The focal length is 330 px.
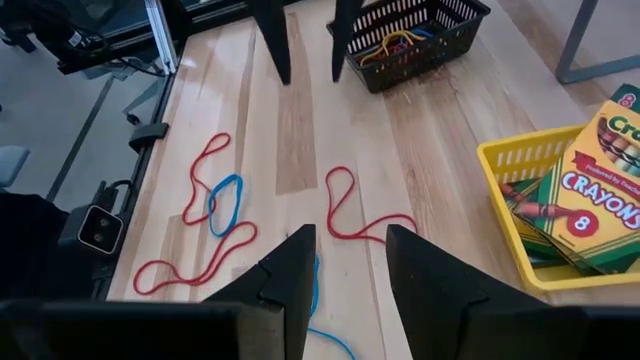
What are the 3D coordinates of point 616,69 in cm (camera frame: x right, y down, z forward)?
(29.4, -11.2, 32.0)

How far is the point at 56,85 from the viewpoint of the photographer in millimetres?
2712

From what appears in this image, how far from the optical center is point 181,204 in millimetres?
378

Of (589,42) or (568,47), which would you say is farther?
(589,42)

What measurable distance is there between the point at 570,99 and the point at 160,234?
17.74 inches

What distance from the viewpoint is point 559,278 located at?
0.23 meters

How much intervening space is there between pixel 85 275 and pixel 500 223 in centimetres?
42.4

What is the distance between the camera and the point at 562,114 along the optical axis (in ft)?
1.02

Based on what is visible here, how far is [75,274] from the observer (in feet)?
1.17

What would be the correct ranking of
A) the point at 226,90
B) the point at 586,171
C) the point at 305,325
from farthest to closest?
the point at 226,90
the point at 586,171
the point at 305,325

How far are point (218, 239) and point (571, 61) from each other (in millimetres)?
391

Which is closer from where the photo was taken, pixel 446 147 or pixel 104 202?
pixel 446 147

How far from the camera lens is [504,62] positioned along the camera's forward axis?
368 millimetres

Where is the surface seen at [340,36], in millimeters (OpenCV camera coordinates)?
(14, -104, 232)

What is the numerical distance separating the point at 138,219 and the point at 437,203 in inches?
13.21

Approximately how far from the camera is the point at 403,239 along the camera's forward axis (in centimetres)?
9.1

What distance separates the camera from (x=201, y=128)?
0.45 meters

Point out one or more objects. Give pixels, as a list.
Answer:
- blue band [315, 293]
- black bin [410, 40]
